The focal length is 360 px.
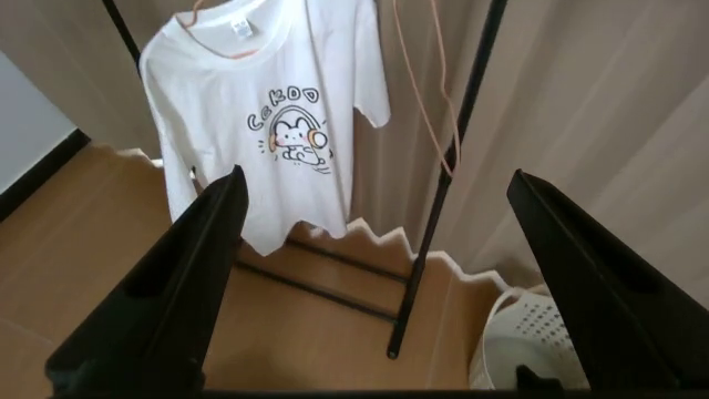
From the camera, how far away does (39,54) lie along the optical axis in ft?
3.683

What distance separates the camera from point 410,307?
4.103 feet

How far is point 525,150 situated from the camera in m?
0.882

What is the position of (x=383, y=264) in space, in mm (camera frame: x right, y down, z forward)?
(132, 251, 1400)

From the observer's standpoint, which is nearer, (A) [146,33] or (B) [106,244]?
(A) [146,33]

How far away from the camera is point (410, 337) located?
1228mm

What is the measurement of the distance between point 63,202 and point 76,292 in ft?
1.576

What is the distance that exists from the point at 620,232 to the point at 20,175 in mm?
2227

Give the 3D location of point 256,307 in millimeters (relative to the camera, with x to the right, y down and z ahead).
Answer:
(-343, 392, 1301)

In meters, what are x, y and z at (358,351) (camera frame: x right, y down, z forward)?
(0.028, 0.515, 1.205)

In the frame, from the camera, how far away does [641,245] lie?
3.202 feet

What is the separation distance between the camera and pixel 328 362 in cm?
118.6

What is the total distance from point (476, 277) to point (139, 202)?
144.0 centimetres

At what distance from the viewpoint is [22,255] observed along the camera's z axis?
138.7cm

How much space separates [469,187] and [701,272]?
0.693 metres

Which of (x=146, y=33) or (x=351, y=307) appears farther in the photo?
(x=351, y=307)

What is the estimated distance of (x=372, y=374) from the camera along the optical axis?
1.164 meters

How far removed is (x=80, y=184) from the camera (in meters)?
1.601

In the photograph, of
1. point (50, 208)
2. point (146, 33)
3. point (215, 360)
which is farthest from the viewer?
point (50, 208)

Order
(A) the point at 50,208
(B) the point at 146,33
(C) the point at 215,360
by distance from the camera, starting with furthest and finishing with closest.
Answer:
(A) the point at 50,208, (C) the point at 215,360, (B) the point at 146,33

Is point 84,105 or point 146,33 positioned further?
point 84,105

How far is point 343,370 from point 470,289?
21.27 inches

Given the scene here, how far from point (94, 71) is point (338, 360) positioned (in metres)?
1.217
